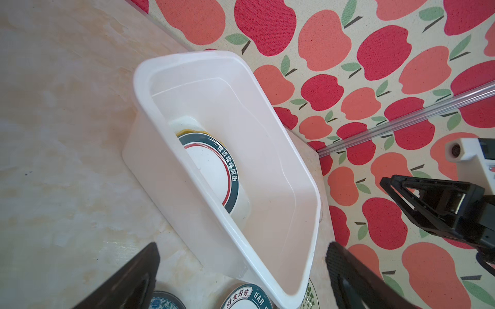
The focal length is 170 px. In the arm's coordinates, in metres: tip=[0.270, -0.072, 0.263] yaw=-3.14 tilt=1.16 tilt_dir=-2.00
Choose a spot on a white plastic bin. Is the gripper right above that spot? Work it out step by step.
White plastic bin: at (203, 86)
Where the gripper would land: (124, 254)
Offset right in the picture: about 0.026 m
Offset up in the picture: about 0.254 m
Picture right, in the arm's axes = (cos(yaw), sin(yaw)) = (cos(-3.14), sin(-3.14)) = (-1.000, -0.002)
Picture up, in the arm's axes = (-sin(yaw), cos(yaw)) = (0.002, -1.000)
Move = offset right * picture right + offset up * picture up = 0.026 * (-1.000, -0.002) + 0.254 * (0.002, -1.000) = (-0.025, -0.254) m
New position = tip + move = (0.270, -0.072) + (-0.025, -0.254) = (0.245, -0.326) m
Distance to move = sqrt((-0.025)^2 + (-0.254)^2) = 0.255 m
Lined up (within 0.02 m)? 0.255 >= 0.02, so no
